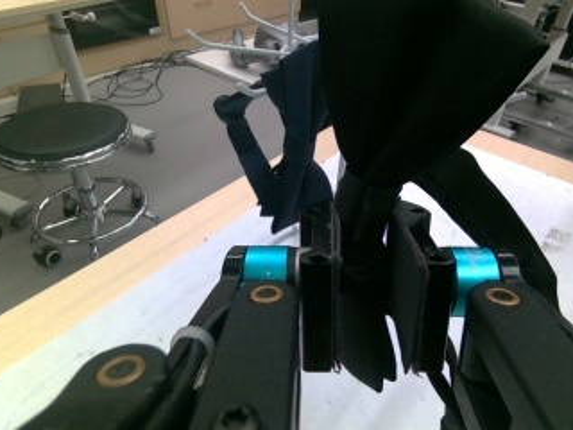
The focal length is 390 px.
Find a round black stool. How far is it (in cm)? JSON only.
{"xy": [61, 137], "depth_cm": 94.7}
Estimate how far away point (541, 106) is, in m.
2.342
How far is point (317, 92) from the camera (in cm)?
20.0
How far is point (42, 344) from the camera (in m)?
0.324
